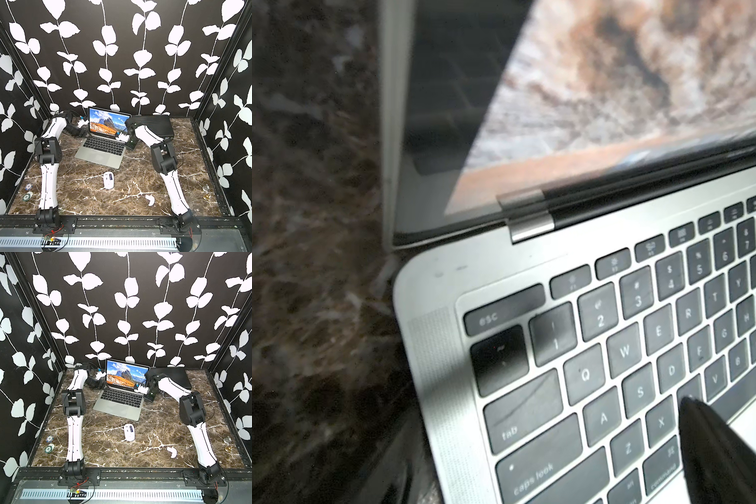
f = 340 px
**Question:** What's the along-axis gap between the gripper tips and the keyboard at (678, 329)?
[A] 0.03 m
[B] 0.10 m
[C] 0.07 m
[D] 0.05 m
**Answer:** [D]

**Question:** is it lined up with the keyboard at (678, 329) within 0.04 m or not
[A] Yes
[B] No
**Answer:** [B]

